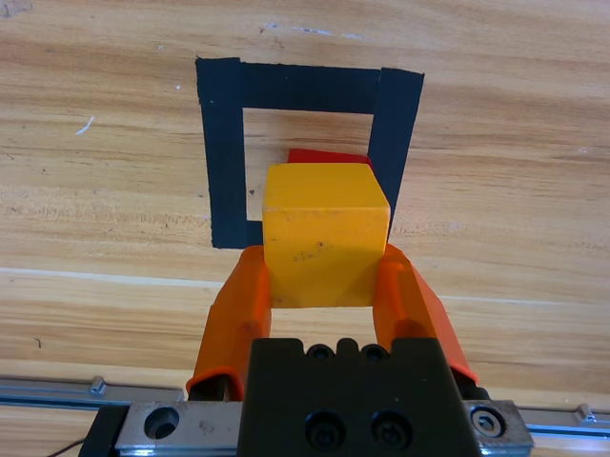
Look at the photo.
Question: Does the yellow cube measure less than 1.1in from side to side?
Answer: no

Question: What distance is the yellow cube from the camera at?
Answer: roughly 4.6in

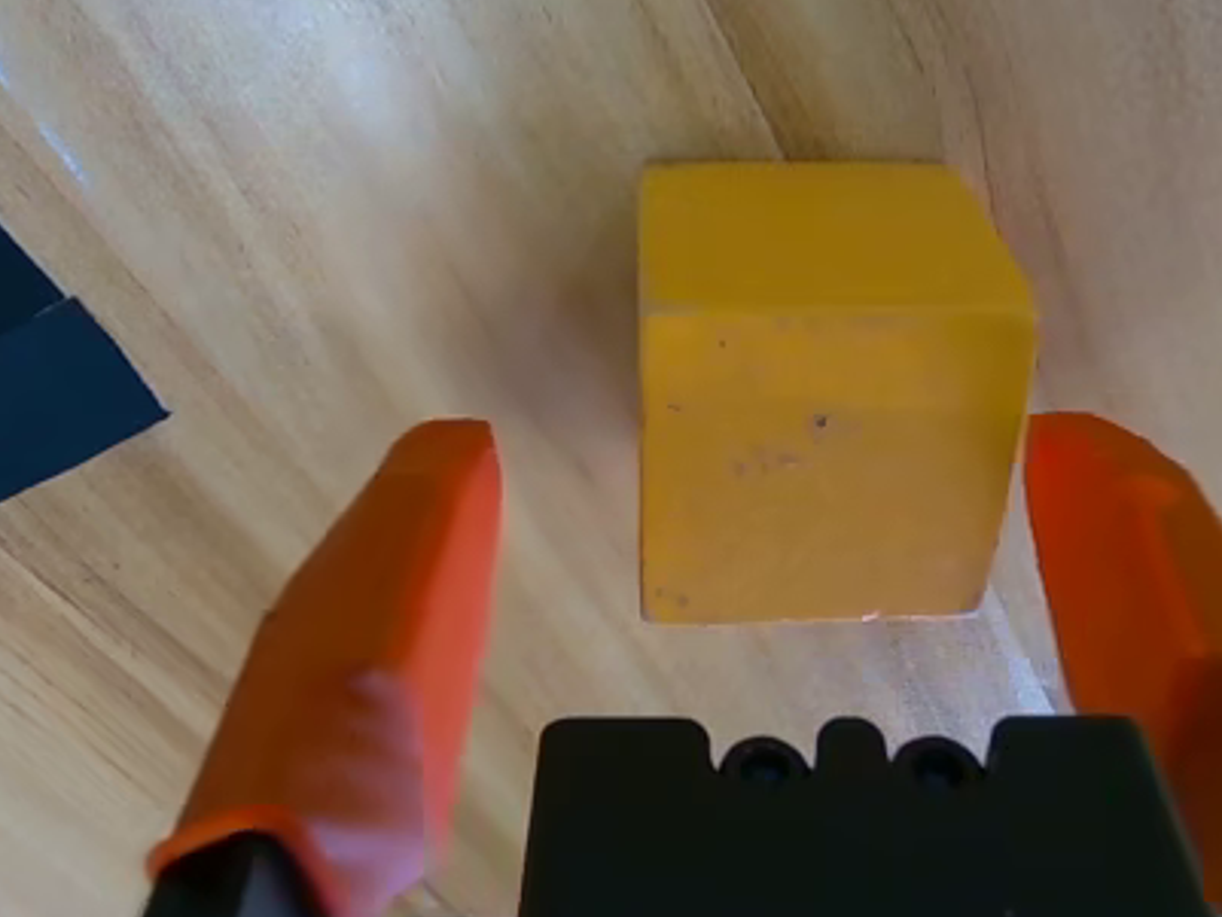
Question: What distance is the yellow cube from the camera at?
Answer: roughly 4.5in

